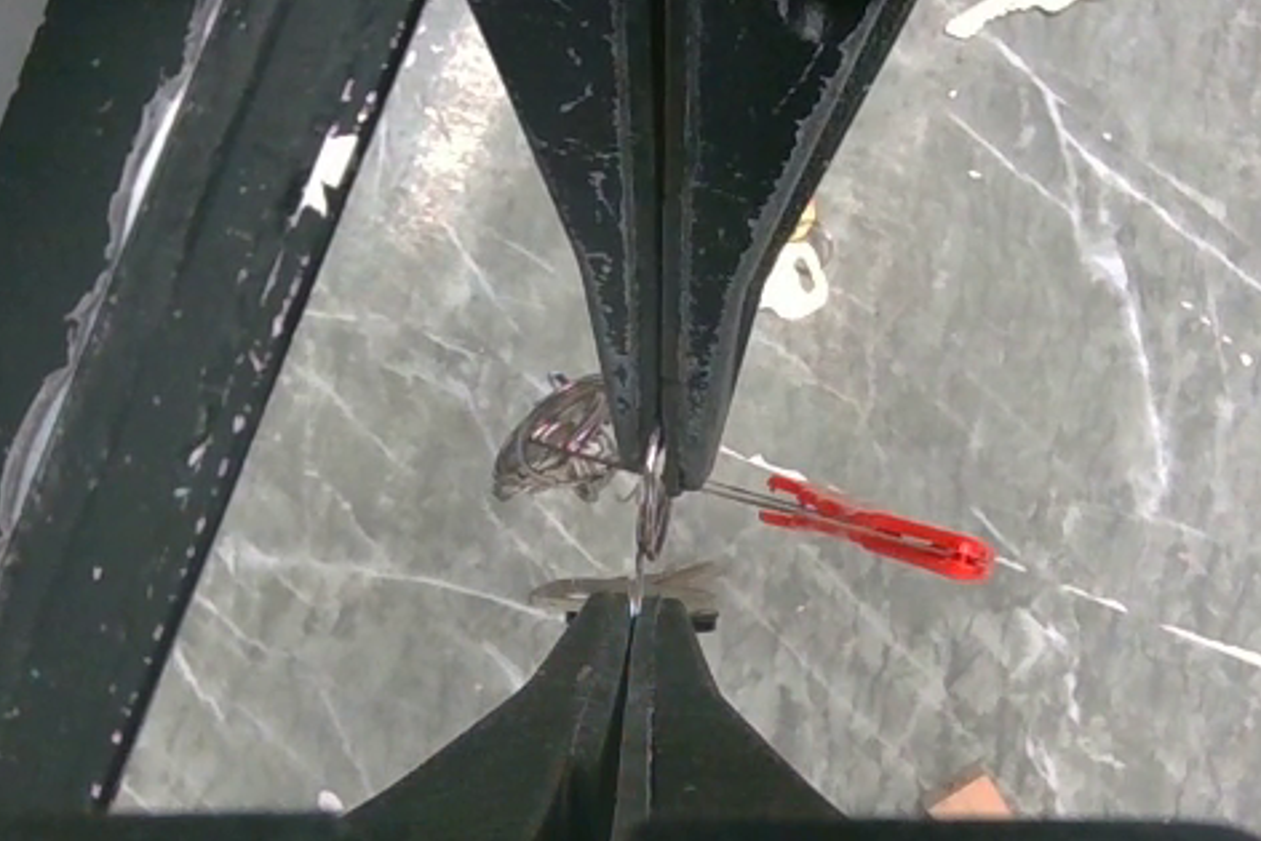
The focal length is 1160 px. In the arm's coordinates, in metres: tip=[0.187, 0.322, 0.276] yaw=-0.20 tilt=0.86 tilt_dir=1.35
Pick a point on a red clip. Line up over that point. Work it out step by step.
Red clip: pixel (928, 548)
Spot straight below the gripper: (650, 519)
Gap right in the picture ≈ 0.100 m
Gap up in the picture ≈ -0.010 m
Picture right, in the arm's axes = (cos(yaw), sin(yaw)) = (cos(-0.20), sin(-0.20)) = (0.980, -0.199)
Picture up, in the arm's axes = (-sin(yaw), cos(yaw)) = (0.199, 0.980)
Move = gap right × picture right + gap up × picture up = 0.100 × (0.980, -0.199) + (-0.010) × (0.199, 0.980) = (0.096, -0.030) m
Goal = tip + move = (0.187, 0.322) + (0.096, -0.030) = (0.283, 0.292) m
Distance to move = √(0.096² + (-0.030)²) = 0.101 m
Lined up before moving (within 0.02 m)? 0.101 ≥ 0.02, so no
